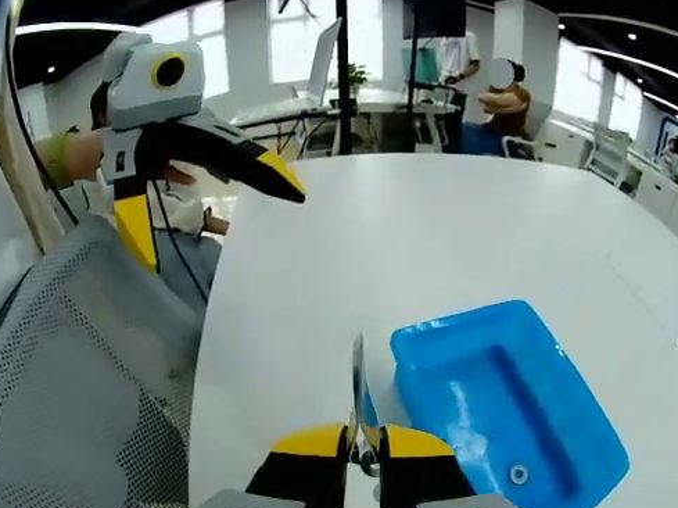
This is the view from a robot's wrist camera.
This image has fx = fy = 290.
If I'm looking through this camera, how far away is the delivered washer @ column 517, row 476? Tell me briefly. -> Roughly 0.129 meters from the viewpoint.
how far the spot at pixel column 272, row 344 from the delivered washer @ column 517, row 476
Tell me briefly. -> Straight line: 0.228 meters.
how much further is the spot at pixel column 551, row 219 than the spot at pixel column 151, row 329 from the cam
Tell me briefly. -> Around 0.195 meters deeper.
